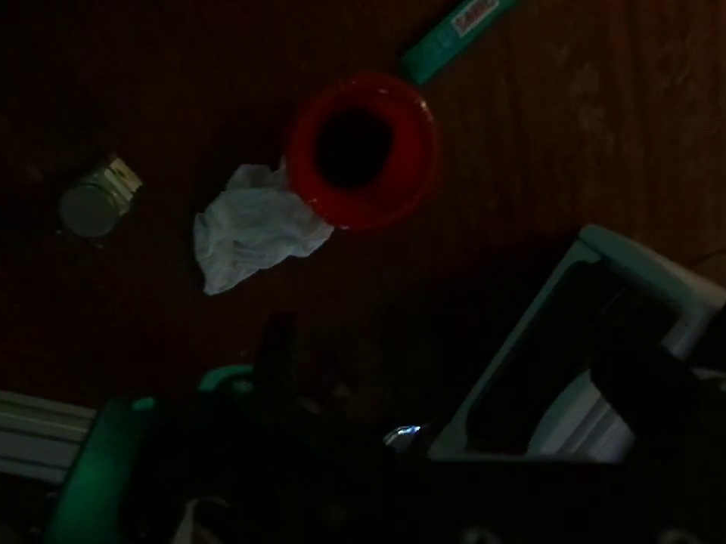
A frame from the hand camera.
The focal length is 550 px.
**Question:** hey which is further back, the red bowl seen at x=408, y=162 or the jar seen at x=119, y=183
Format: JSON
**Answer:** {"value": "red bowl"}

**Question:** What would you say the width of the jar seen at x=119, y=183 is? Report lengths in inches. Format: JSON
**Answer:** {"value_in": 1.8}

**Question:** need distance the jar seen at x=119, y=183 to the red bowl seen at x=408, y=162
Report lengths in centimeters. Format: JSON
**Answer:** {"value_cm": 27.0}

